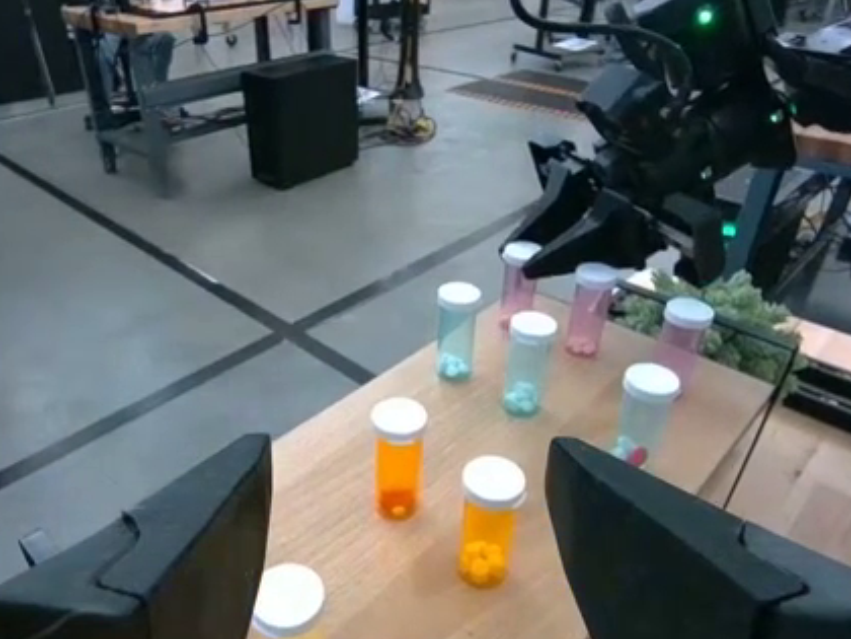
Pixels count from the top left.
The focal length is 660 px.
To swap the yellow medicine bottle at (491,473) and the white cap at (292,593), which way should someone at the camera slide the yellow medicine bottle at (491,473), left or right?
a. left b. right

a

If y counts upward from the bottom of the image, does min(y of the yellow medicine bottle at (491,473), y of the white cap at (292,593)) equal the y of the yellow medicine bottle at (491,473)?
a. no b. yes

a

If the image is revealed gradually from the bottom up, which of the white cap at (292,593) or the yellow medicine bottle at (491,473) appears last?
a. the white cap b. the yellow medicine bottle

b

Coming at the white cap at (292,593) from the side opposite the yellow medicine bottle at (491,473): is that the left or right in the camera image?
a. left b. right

a

